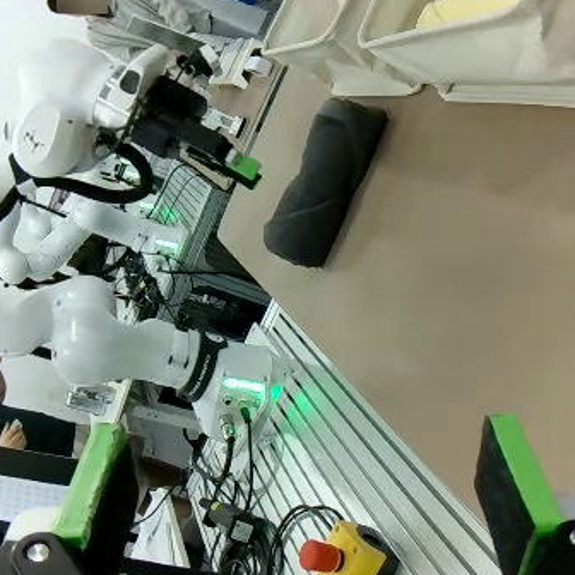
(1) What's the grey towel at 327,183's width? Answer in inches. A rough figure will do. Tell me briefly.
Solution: The real-world width of the grey towel at 327,183 is close to 3in.
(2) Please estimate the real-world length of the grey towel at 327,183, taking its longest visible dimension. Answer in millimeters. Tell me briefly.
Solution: Physically, the grey towel at 327,183 is about 207mm in length.
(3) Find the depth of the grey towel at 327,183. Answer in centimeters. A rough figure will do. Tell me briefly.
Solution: The estimated depth of the grey towel at 327,183 from the camera is 73cm.
